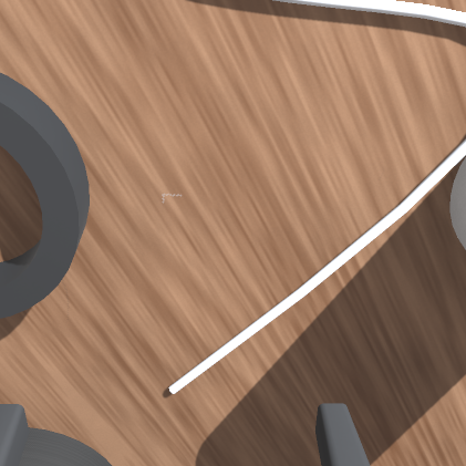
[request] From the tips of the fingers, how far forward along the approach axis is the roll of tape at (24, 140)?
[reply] About 11.2 cm along the axis.
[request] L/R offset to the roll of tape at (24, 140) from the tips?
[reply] Best guess: 5.8 cm left.
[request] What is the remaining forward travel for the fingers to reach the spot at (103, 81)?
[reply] Something like 13.6 cm.
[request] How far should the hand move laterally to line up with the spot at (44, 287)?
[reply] I'd say 5.9 cm left.
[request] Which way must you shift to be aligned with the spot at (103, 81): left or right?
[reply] I'd say left.
